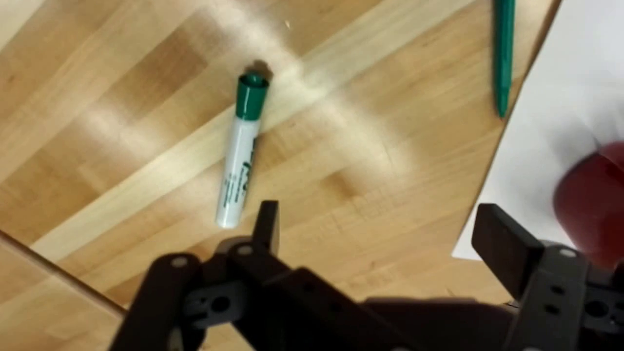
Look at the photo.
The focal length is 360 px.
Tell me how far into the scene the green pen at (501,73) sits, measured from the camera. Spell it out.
nineteen centimetres
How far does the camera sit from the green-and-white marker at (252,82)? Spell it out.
twenty centimetres
